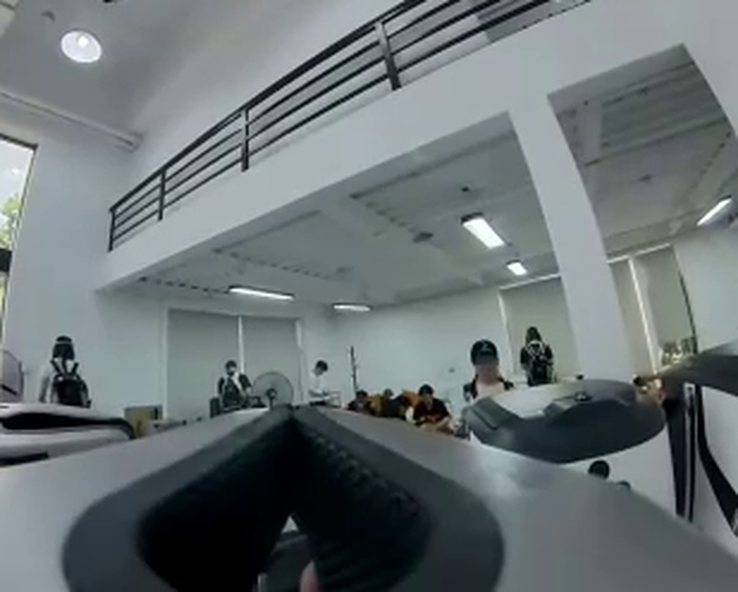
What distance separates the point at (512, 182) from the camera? 3.14 metres
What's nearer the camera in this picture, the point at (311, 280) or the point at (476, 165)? the point at (476, 165)
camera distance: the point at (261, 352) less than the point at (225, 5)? no
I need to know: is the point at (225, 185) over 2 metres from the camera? yes
